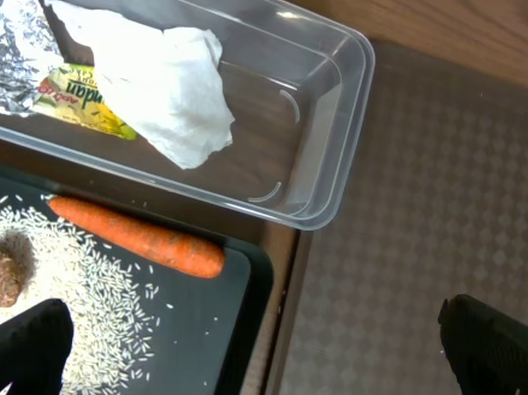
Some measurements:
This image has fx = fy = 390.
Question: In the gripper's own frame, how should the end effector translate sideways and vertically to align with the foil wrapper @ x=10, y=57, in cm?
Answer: Shift 18.0 cm left and 2.8 cm up.

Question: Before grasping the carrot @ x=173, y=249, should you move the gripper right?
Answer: no

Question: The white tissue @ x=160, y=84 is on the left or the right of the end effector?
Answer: Left, judging by the image.

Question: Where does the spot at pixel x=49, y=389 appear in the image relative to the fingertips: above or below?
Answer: The spot at pixel x=49, y=389 appears below the fingertips in the image.

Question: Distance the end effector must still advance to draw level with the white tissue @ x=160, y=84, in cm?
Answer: Roughly 22.1 cm ahead of the tips.

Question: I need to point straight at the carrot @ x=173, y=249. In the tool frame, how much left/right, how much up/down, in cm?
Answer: The alignment correction needed for the carrot @ x=173, y=249 in the end effector's frame is 6.1 cm left and 9.8 cm down.

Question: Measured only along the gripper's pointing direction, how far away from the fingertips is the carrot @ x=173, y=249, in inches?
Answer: Approximately 6.3 in.

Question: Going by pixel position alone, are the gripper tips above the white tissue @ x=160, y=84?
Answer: No.

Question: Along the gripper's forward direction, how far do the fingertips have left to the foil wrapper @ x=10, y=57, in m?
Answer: Something like 0.221 m.

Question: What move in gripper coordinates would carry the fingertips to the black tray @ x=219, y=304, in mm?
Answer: It's 30 mm left, 153 mm down and 163 mm forward in the gripper's frame.

